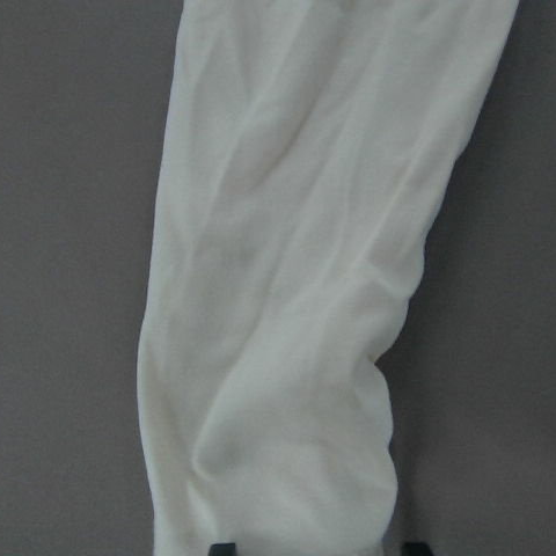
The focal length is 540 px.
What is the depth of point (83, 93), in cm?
18.4
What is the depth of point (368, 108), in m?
0.173
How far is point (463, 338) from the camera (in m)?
0.169
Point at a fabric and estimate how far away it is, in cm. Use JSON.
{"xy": [323, 115], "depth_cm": 17.4}
